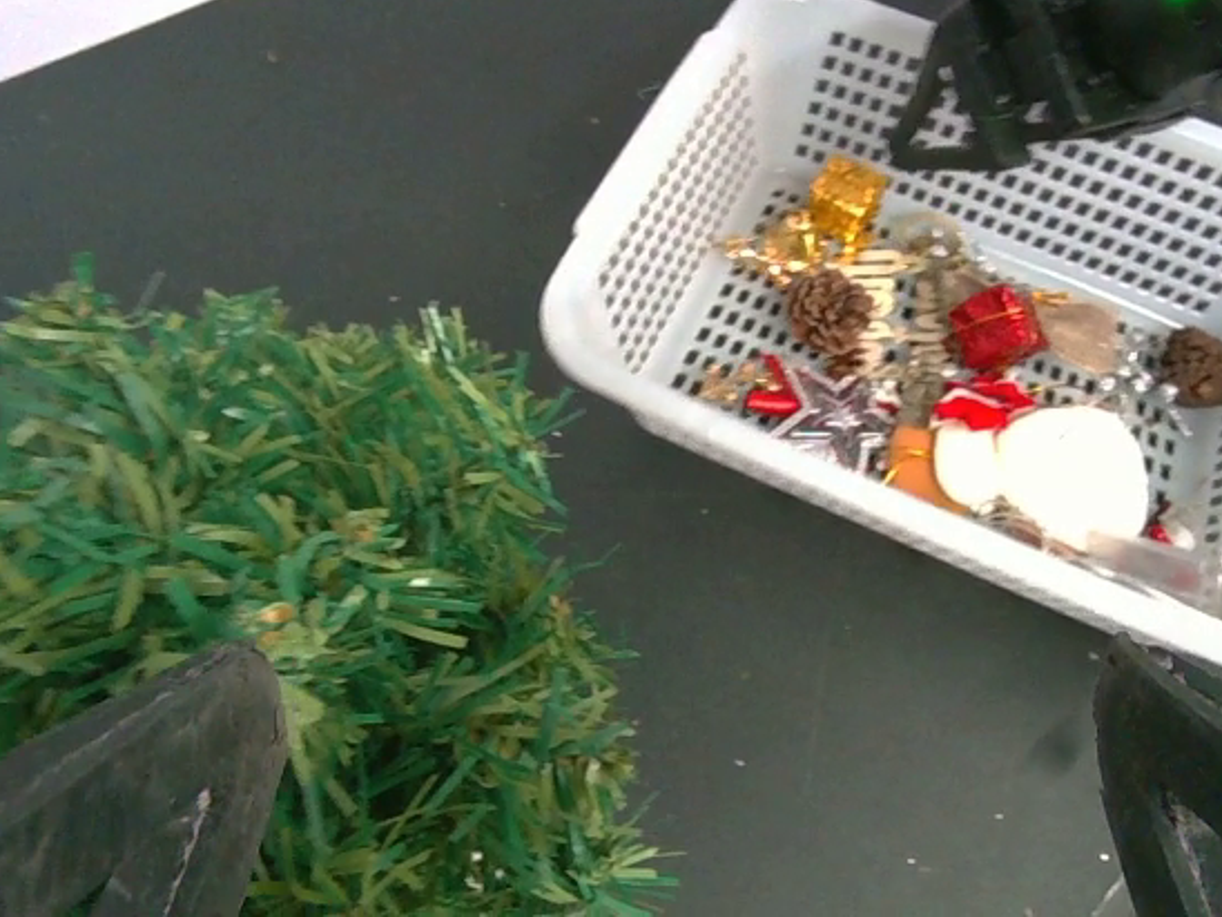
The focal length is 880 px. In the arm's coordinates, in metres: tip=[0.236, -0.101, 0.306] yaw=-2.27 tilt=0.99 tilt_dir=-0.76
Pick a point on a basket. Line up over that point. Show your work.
Basket: at (1191, 224)
Where the gripper would land: (627, 850)
Error right in the image ~ 0.272 m
Error up in the image ~ 0.278 m
Image right, in the arm's axes = (cos(yaw), sin(yaw)) = (cos(-2.27), sin(-2.27)) = (-0.644, -0.765)
Image up, in the arm's axes = (-sin(yaw), cos(yaw)) = (0.765, -0.644)
Move = error right * image right + error up * image up = 0.272 * (-0.644, -0.765) + 0.278 * (0.765, -0.644) = (0.038, -0.387) m
Target = tip + move = (0.236, -0.101) + (0.038, -0.387) = (0.274, -0.488) m
Length of the move = sqrt(0.038**2 + (-0.387)**2) = 0.389 m
Lined up before moving (within 0.02 m)? 0.389 >= 0.02, so no
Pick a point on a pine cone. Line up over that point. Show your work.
Pine cone: at (830, 309)
Where the gripper would land: (627, 850)
Error right in the image ~ 0.093 m
Error up in the image ~ 0.247 m
Image right, in the arm's axes = (cos(yaw), sin(yaw)) = (cos(-2.27), sin(-2.27)) = (-0.644, -0.765)
Image up, in the arm's axes = (-sin(yaw), cos(yaw)) = (0.765, -0.644)
Move = error right * image right + error up * image up = 0.093 * (-0.644, -0.765) + 0.247 * (0.765, -0.644) = (0.129, -0.230) m
Target = tip + move = (0.236, -0.101) + (0.129, -0.230) = (0.365, -0.331) m
Length of the move = sqrt(0.129**2 + (-0.230)**2) = 0.264 m
Lined up before moving (within 0.02 m)? 0.264 >= 0.02, so no
